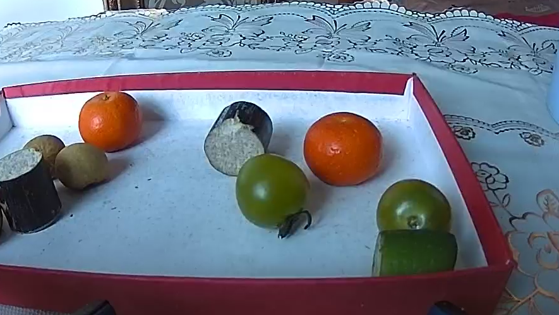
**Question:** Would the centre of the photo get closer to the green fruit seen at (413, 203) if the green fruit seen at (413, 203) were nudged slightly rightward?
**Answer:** no

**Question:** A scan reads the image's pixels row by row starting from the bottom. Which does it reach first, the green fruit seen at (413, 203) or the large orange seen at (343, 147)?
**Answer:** the green fruit

